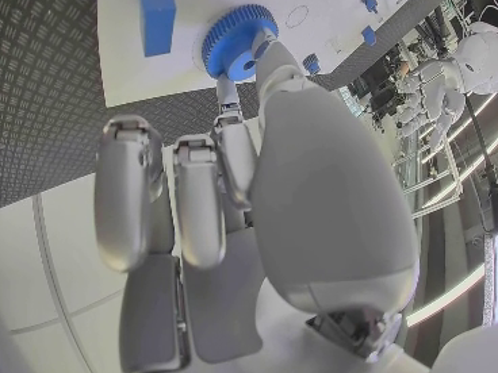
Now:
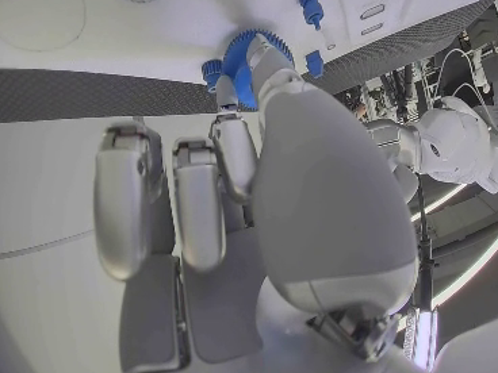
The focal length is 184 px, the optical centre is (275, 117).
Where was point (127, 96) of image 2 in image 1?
[245, 102]
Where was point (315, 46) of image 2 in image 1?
[368, 23]
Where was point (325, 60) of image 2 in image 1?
[375, 30]
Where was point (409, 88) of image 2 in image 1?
[443, 28]
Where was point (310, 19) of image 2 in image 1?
[371, 9]
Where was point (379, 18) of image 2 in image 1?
out of view
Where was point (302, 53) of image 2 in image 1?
[360, 31]
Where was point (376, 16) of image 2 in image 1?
out of view
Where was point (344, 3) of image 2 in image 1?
out of view
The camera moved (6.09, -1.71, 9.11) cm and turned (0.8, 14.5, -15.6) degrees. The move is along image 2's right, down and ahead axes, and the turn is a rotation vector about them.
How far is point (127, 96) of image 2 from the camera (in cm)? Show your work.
In image 1: (245, 102)
Lens distortion: too large to triangulate
Depth ≈ 16.8 cm
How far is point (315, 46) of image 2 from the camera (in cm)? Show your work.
In image 1: (368, 23)
Lens distortion: too large to triangulate
Depth ≈ 20.4 cm
